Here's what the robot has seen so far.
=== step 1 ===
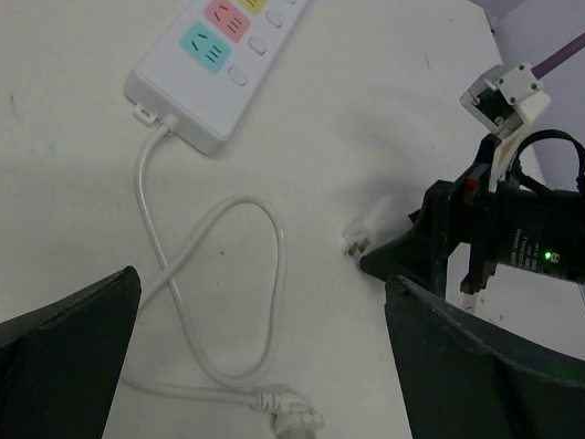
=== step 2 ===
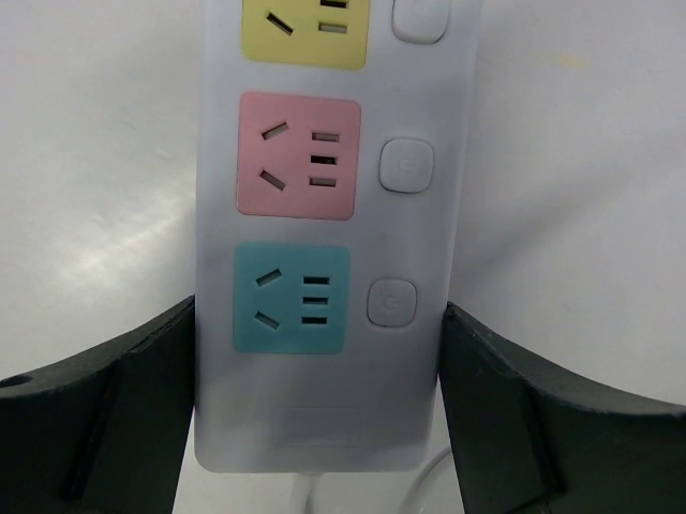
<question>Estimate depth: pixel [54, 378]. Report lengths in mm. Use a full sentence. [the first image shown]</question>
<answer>Looking through the camera, pixel [54, 378] is about 92 millimeters away.</answer>
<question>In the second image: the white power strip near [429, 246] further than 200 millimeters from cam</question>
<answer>nope</answer>
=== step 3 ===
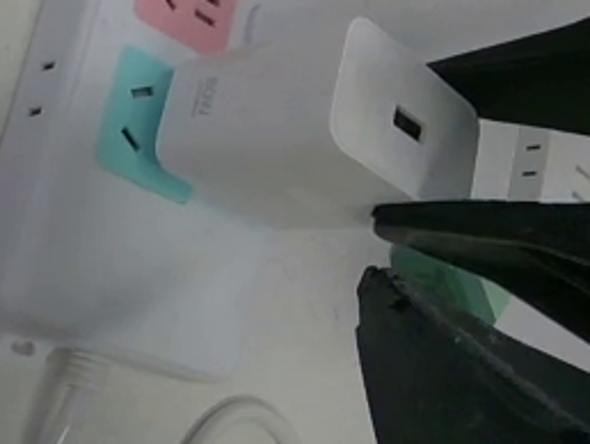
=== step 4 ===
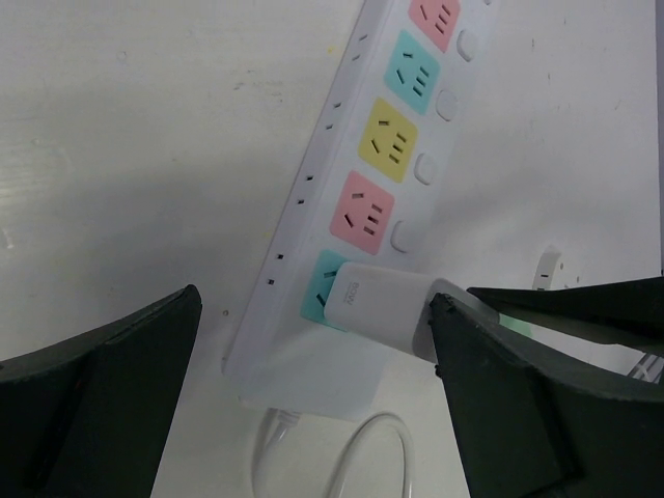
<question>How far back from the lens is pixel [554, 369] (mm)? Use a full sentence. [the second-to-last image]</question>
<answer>The camera is separated from pixel [554, 369] by 107 millimeters.</answer>
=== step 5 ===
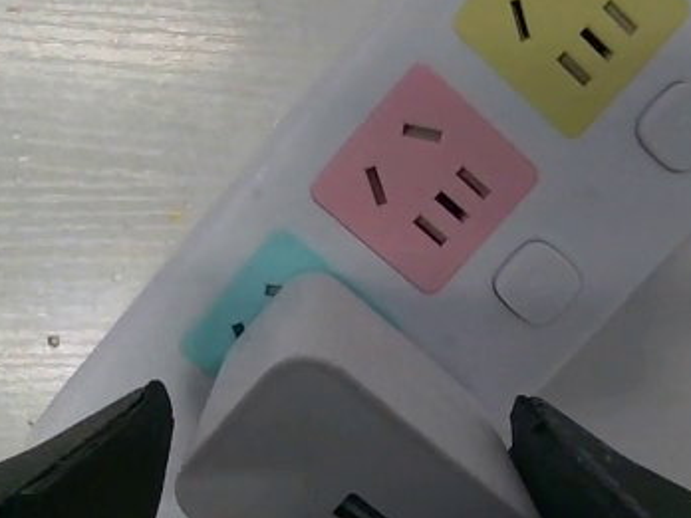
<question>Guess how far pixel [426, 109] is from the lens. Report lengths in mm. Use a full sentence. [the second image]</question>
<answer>Measured from the camera, pixel [426, 109] is 114 millimeters away.</answer>
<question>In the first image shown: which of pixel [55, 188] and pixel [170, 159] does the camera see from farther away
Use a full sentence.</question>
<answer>In terms of distance to the camera, between pixel [55, 188] and pixel [170, 159] the larger belongs to pixel [170, 159].</answer>
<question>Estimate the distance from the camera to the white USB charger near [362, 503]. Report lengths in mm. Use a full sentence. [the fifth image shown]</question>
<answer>The white USB charger near [362, 503] is at a depth of 106 millimeters.</answer>
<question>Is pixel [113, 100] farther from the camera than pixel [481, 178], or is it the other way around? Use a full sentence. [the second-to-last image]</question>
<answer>Comparing pixel [481, 178] and pixel [113, 100], the more distant object is pixel [481, 178].</answer>
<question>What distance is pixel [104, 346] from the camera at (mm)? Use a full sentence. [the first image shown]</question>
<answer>Pixel [104, 346] has a depth from the camera of 118 millimeters.</answer>
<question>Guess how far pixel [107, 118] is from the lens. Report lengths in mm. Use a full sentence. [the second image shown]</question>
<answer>Pixel [107, 118] has a depth from the camera of 138 millimeters.</answer>
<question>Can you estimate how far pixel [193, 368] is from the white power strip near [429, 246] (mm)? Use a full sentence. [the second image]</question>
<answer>Taking depth into account, the white power strip near [429, 246] and pixel [193, 368] are 79 millimeters apart.</answer>
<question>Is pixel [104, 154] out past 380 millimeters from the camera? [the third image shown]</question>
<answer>nope</answer>
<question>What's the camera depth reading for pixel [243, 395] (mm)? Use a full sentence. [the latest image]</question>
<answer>The distance from the camera to pixel [243, 395] is 105 millimeters.</answer>
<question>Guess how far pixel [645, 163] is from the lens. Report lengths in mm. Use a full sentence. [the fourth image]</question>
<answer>From the lens, pixel [645, 163] is about 502 millimeters away.</answer>
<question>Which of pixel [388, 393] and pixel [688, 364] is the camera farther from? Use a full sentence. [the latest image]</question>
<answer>Comparing pixel [688, 364] and pixel [388, 393], the more distant object is pixel [688, 364].</answer>
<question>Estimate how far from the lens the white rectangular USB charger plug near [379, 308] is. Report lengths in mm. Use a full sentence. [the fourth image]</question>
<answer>The camera is separated from the white rectangular USB charger plug near [379, 308] by 165 millimeters.</answer>
